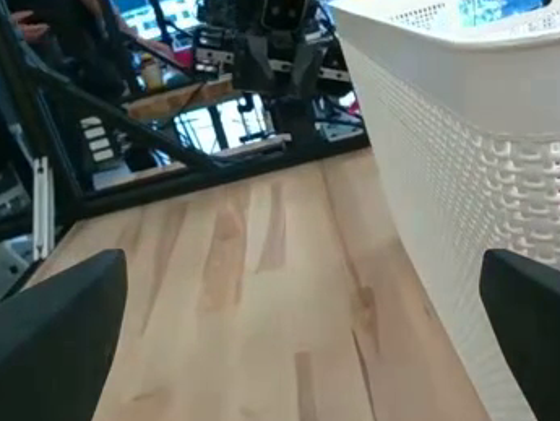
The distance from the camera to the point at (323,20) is 0.567 m.
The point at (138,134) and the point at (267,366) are 0.476 m apart.
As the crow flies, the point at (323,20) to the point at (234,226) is 0.254 m.
